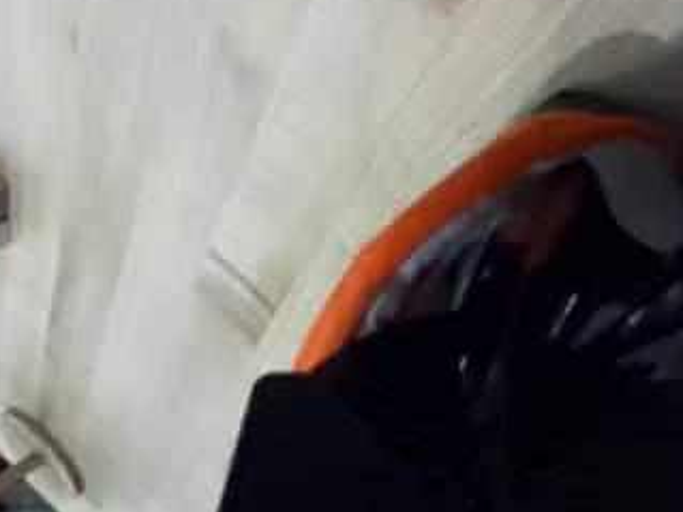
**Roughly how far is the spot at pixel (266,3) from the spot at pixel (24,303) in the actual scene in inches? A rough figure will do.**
Going straight from the spot at pixel (266,3) to the spot at pixel (24,303) covers 15 inches.

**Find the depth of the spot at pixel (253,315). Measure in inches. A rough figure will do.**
Along the camera's viewing axis, the spot at pixel (253,315) is 16 inches out.

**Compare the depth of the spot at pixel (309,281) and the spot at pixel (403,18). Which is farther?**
As for the spot at pixel (309,281) and the spot at pixel (403,18), the farther away is the spot at pixel (309,281).

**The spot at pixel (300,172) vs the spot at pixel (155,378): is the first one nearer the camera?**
yep

